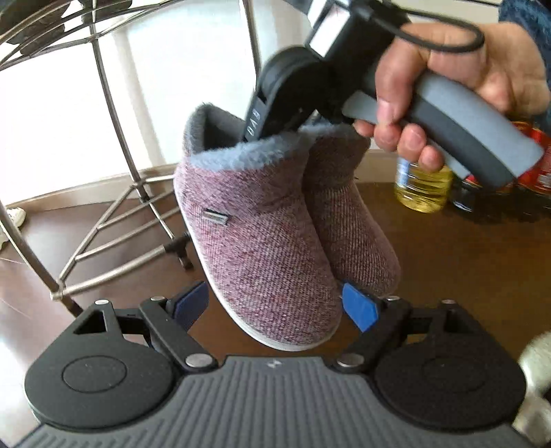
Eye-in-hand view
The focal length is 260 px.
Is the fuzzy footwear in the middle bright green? No, it's purplish pink.
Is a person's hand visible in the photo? Yes, a hand is visible at the upper right.
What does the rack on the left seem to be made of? Metal rods or tubes
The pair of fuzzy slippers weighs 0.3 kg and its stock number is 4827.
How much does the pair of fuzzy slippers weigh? 0.3 kg
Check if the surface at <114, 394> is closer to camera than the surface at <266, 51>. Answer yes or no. Yes
